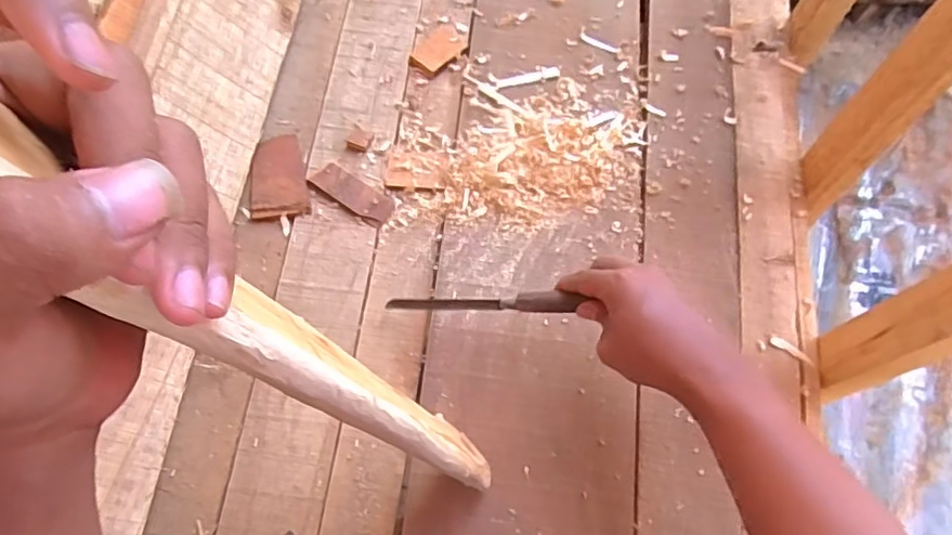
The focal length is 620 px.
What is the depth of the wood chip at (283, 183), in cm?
64.1
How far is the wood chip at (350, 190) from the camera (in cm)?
63.3
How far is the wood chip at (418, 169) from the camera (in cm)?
64.4
